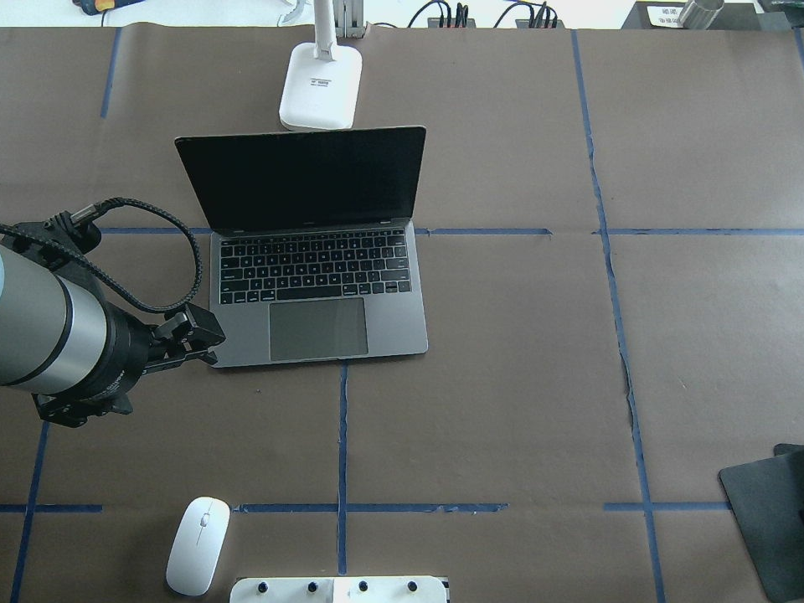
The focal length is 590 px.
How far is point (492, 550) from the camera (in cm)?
74.0
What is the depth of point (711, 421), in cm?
79.8
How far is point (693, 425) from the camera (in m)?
0.795
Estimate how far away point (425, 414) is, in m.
0.797
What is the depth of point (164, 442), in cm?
78.6
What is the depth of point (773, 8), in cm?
116.3
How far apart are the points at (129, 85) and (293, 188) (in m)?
0.340
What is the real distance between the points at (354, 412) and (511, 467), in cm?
22.0
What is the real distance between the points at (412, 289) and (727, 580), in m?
0.544
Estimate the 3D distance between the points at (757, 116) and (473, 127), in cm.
47.8
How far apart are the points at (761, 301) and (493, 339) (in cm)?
40.4
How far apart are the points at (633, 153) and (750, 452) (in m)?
0.478
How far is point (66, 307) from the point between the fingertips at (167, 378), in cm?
22.3
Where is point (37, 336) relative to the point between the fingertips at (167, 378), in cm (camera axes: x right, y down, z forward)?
0.5, -5.5, -23.5
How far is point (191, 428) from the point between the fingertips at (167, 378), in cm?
25.7
